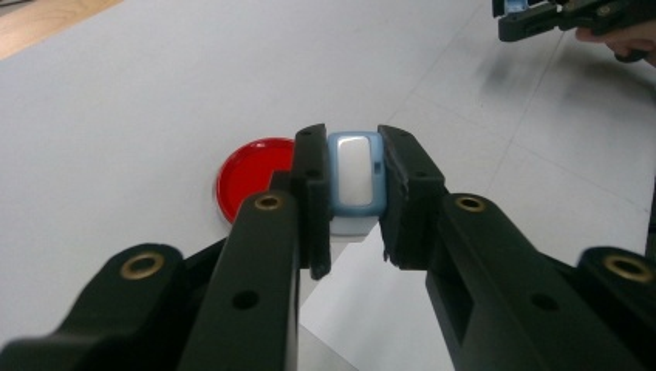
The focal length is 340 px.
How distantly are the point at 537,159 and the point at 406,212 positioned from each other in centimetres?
23.4

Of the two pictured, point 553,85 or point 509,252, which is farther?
point 553,85

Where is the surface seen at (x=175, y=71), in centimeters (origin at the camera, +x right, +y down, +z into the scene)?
(-13.1, -9.8, 28.6)

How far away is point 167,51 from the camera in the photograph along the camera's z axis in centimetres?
29.9

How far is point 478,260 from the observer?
2.44 inches

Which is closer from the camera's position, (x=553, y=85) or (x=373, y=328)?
(x=373, y=328)

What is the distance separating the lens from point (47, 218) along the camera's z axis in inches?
8.24

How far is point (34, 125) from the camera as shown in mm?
246

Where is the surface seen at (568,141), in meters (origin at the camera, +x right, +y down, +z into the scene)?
(0.201, -0.037, 0.279)

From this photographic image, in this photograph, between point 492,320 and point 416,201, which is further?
point 416,201

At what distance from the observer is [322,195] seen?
85 mm

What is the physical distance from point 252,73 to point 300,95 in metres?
0.049

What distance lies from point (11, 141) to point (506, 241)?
0.314 metres

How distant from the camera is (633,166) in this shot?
26.9cm

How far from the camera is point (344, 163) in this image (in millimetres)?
102

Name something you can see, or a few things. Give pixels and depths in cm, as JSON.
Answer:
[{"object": "small rounded case", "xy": [353, 175], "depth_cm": 10.1}, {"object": "paper", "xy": [341, 305], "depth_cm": 19.5}, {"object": "red dish", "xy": [252, 176], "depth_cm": 22.2}]

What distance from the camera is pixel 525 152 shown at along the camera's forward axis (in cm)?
26.8

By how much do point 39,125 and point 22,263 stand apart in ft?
0.360
